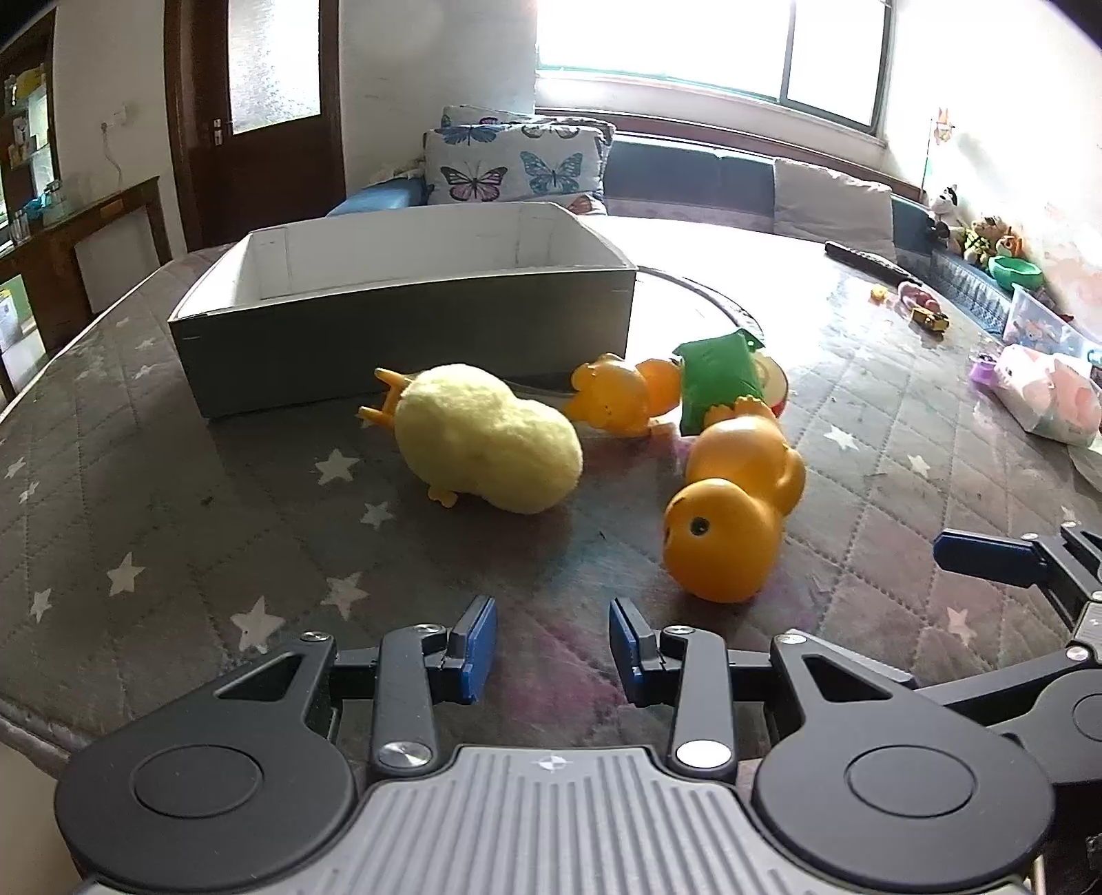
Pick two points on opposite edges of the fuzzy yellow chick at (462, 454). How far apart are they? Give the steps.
Real span ≈ 5.9 cm
Edge pixels: (437, 500), (503, 382)
Apparent span = √((503 − 437)² + (500 − 382)²) = 135 px
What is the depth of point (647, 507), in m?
0.233
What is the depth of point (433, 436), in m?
0.196
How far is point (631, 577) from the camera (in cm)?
20.3
